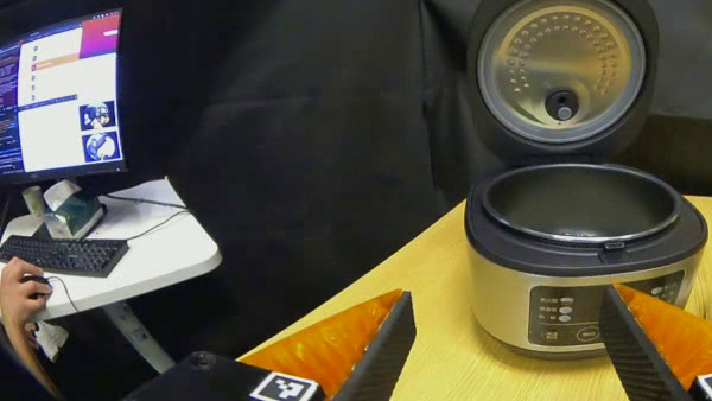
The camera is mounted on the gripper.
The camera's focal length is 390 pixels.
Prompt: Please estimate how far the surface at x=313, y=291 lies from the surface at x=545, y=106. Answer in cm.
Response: 83.0

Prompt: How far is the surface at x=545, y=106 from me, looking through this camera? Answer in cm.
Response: 37.8

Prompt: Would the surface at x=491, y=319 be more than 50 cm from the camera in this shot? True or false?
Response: false

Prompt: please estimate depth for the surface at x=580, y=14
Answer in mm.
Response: 292

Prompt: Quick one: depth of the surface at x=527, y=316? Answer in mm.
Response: 256

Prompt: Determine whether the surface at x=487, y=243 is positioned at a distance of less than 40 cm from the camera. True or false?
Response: true

